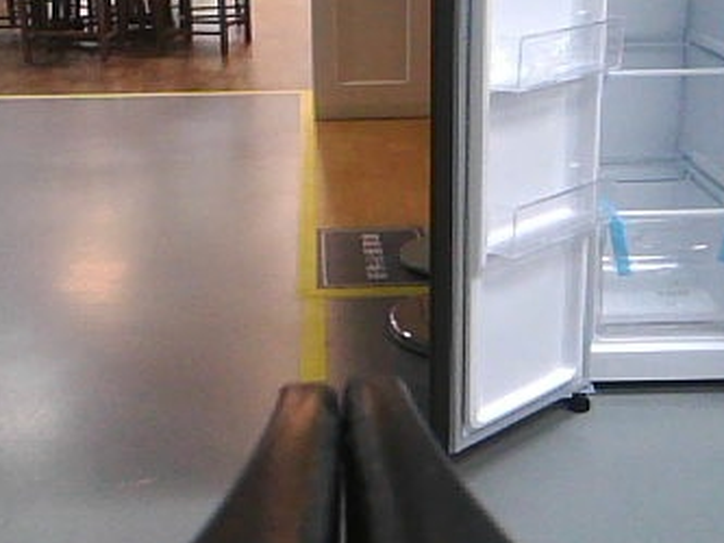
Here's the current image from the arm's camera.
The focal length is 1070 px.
Q: Could you tell me how far apart the spot at pixel (596, 511) and the spot at pixel (672, 187) really are in feet? Answer in JSON.
A: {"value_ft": 2.9}
Q: closest to cam between the spot at pixel (242, 148) and the spot at pixel (133, 448)? Answer in JSON.
A: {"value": "spot at pixel (133, 448)"}
Q: please estimate depth for the spot at pixel (672, 187)
Measure in feet. Answer in JSON.
A: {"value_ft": 7.8}
Q: Which is further into the scene, the spot at pixel (453, 270) or the spot at pixel (166, 431)? Answer in JSON.
A: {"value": "spot at pixel (166, 431)"}
